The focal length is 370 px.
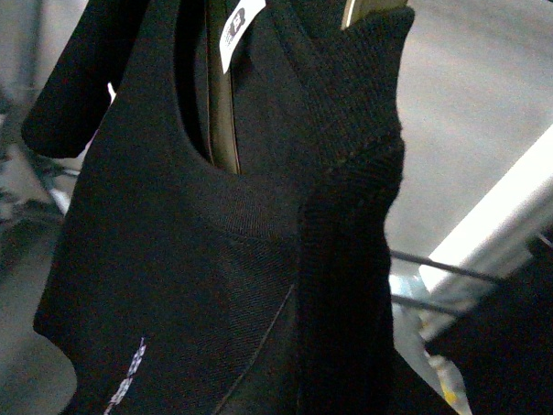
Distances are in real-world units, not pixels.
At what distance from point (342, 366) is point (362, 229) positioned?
0.026m

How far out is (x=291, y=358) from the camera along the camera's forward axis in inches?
2.60

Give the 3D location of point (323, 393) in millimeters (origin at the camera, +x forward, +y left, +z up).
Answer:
(67, -9, -34)

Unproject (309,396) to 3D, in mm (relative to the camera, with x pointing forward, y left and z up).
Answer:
(66, -6, -35)

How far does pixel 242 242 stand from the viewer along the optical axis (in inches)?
4.32

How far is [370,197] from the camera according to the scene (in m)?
0.061

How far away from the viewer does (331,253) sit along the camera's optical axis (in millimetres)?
62

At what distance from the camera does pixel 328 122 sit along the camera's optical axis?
6.2 cm

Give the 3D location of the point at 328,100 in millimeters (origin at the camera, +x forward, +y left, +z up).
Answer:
(63, -9, 18)

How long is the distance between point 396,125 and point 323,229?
0.070 feet

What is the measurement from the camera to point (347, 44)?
0.063 meters

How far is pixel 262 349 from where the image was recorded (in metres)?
0.068

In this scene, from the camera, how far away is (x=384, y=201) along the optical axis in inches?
2.46

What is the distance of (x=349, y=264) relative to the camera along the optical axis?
63 mm

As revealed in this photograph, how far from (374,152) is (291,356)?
39 mm

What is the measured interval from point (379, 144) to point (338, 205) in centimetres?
1.2

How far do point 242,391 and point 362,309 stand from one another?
0.085 feet
